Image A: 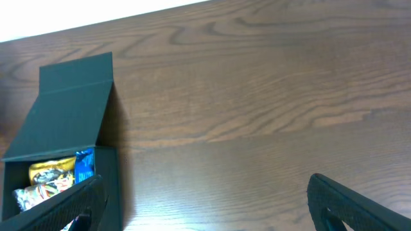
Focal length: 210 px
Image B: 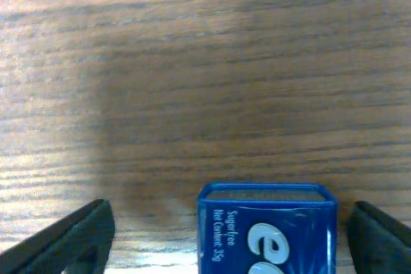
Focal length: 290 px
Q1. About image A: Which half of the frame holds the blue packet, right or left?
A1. left

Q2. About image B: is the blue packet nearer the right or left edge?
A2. right

